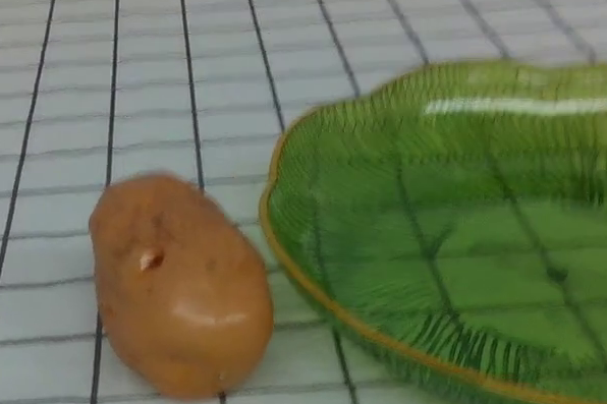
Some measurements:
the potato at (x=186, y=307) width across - 62 millimeters.
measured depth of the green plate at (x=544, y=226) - 418 millimeters.
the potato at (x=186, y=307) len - 87 millimeters.
